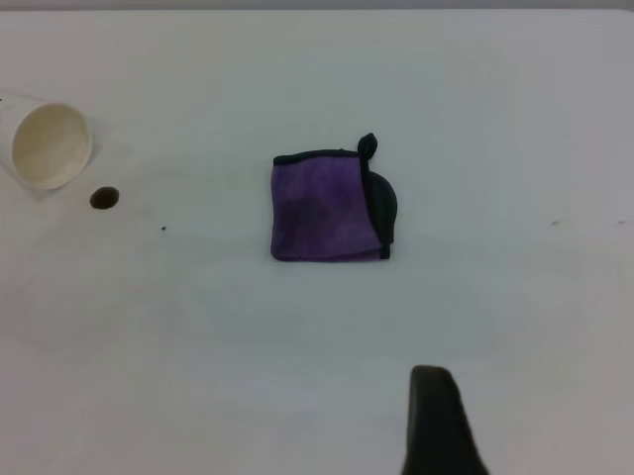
How much distance separates the camera from the point at (x=619, y=32)? The point at (x=619, y=32) sits about 707 mm away.
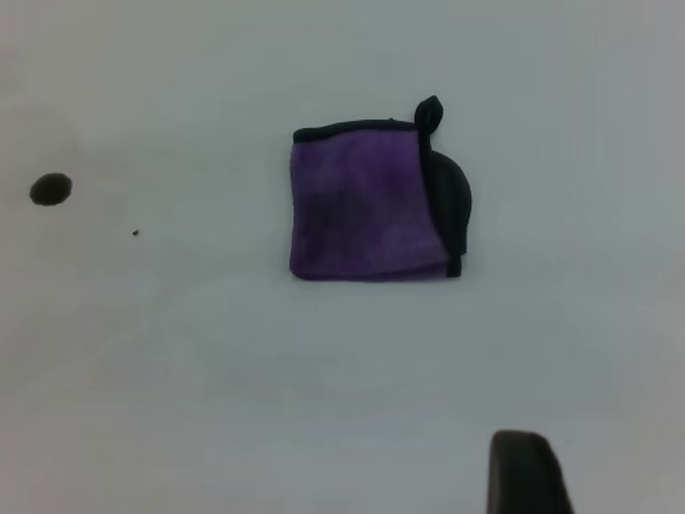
How much distance separates the camera from the point at (x=416, y=439)? The point at (x=416, y=439) sits about 497 mm away.
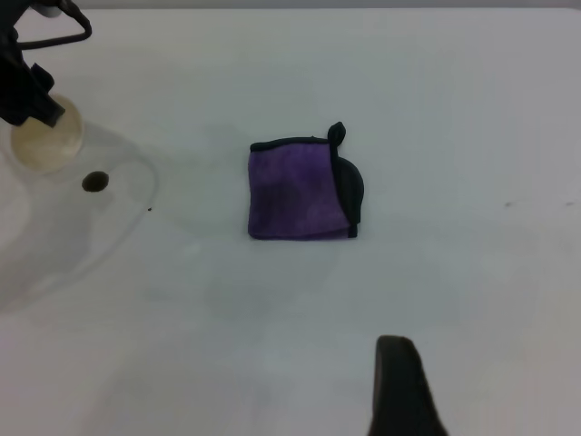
How much distance separates the camera from the point at (x=17, y=233)? The point at (x=17, y=233) sits about 576 mm away.
